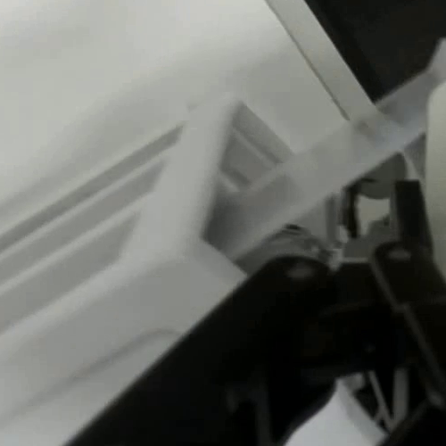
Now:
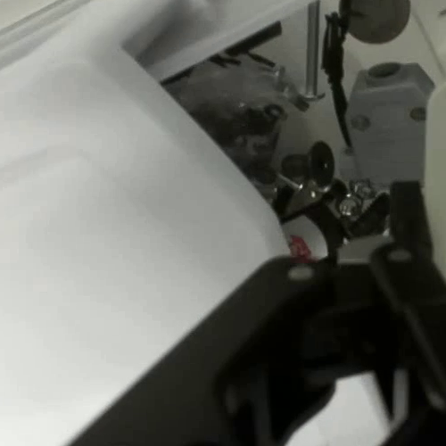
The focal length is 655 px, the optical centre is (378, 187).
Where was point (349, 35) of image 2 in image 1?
[361, 194]
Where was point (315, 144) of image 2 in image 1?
hidden
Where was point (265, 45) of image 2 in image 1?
hidden
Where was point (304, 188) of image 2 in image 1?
hidden
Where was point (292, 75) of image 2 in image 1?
[316, 235]
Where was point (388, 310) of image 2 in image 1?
on the gripper
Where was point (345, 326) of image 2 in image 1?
on the gripper
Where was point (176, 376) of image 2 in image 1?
on the gripper
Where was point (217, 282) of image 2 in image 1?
hidden
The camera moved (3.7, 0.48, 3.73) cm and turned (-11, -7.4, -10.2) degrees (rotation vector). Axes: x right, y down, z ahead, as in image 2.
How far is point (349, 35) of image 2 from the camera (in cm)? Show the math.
Match in image 1: (361, 194)
Lens distortion: small
Without the rotation = (361, 194) rotated by (11, 7.4, 10.2) degrees = (456, 72)
Shift in x = 456 - 349 = 107 px
Pixels from centre = 456 - 378 = 78 px
Depth = (focal length · move right - pixels from centre · move ahead) / shift = (655 · 3.7 - 78 · 3.73) / 107 = (2423.5 - 290.94) / 107 = 2132.56 / 107 = 19.9 cm
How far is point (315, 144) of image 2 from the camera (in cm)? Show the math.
Match in image 1: hidden, so can't triangulate
Estimated depth ≈ 21.5 cm
